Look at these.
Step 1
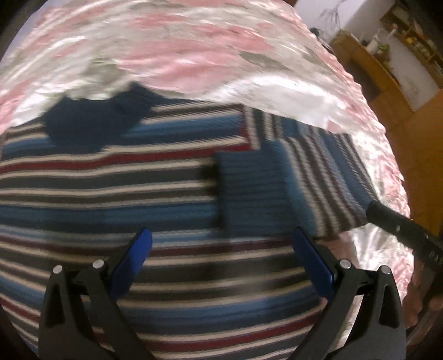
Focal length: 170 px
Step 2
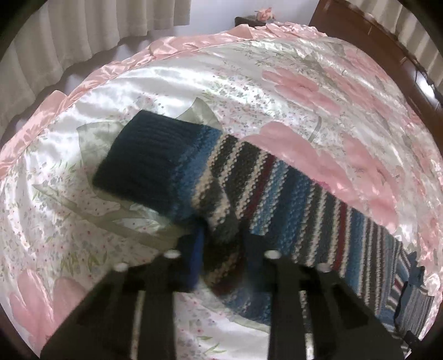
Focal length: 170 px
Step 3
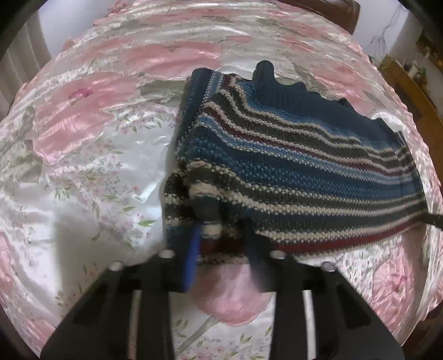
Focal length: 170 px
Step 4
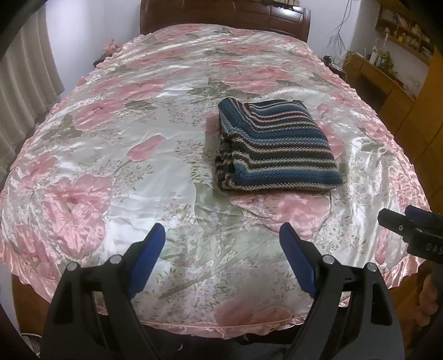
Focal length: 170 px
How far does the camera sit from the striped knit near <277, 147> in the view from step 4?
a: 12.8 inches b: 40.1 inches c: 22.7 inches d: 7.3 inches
a
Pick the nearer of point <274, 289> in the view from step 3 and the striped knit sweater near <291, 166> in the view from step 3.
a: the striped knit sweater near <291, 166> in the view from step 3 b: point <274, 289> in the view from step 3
b
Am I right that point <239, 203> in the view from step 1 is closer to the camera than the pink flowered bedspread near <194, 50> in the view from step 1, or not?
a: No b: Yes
b
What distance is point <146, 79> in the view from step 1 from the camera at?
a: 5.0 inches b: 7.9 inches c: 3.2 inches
b
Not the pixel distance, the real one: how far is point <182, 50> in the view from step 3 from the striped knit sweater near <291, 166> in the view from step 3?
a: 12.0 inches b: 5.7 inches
a
